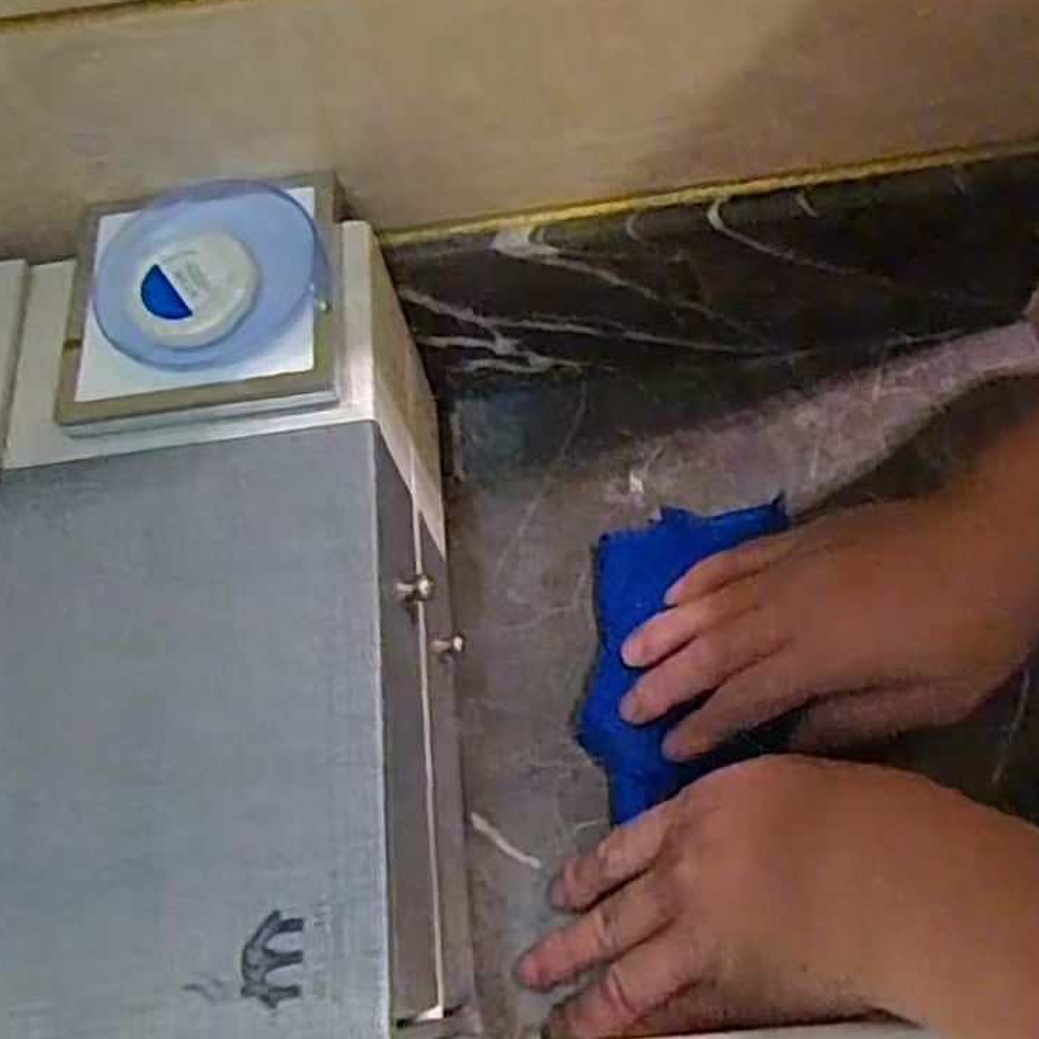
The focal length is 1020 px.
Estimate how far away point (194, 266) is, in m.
0.327
